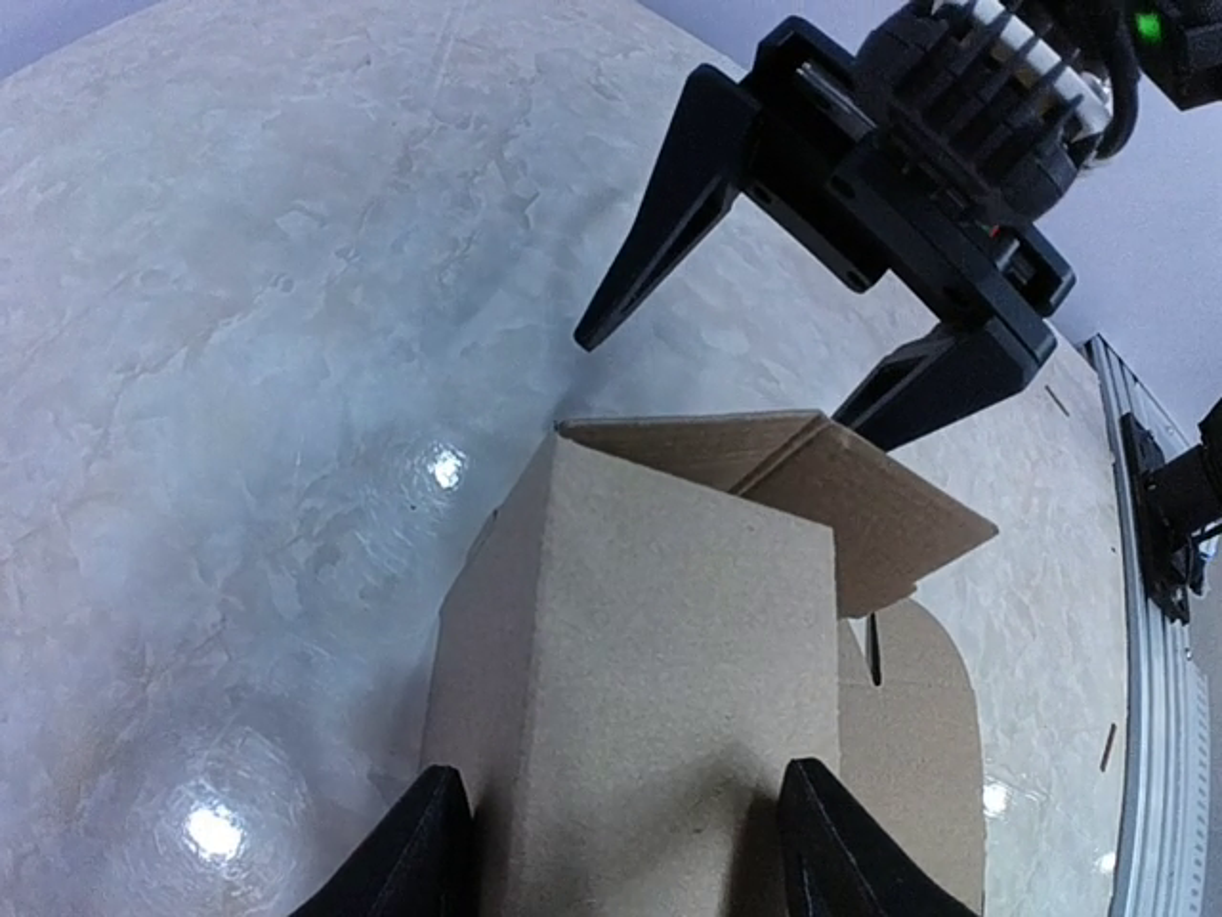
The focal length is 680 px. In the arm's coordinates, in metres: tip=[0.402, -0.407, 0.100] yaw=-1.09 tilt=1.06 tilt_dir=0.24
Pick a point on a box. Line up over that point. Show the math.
Box: pixel (646, 644)
Spot straight below the gripper: (621, 793)
Gap right in the image ~ -0.001 m
Gap up in the image ~ 0.021 m
Image right, in the arm's axes = (cos(yaw), sin(yaw)) = (cos(-1.09), sin(-1.09)) = (0.462, -0.887)
Image up, in the arm's axes = (-sin(yaw), cos(yaw)) = (0.887, 0.462)
Move = gap right * image right + gap up * image up = -0.001 * (0.462, -0.887) + 0.021 * (0.887, 0.462) = (0.018, 0.011) m
Goal = tip + move = (0.402, -0.407) + (0.018, 0.011) = (0.420, -0.396) m
Length of the move = sqrt(0.018**2 + 0.011**2) = 0.021 m
Lined up before moving (within 0.02 m)? 0.021 >= 0.02, so no
